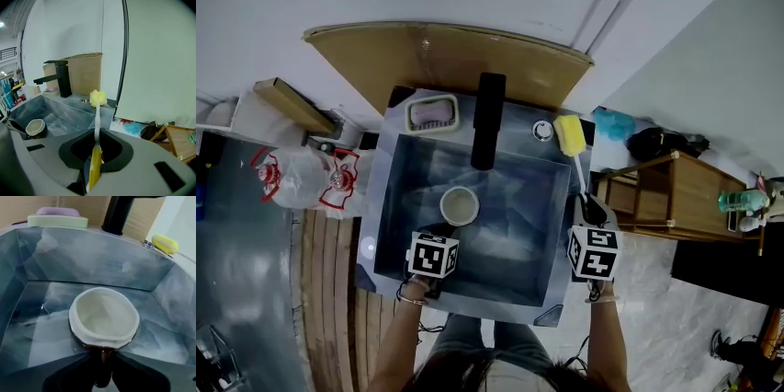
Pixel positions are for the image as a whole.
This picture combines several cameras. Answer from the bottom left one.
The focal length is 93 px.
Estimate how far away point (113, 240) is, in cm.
17.0
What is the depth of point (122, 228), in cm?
18.7
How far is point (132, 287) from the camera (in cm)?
29.2
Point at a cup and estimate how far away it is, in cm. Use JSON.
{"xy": [103, 314], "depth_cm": 16.1}
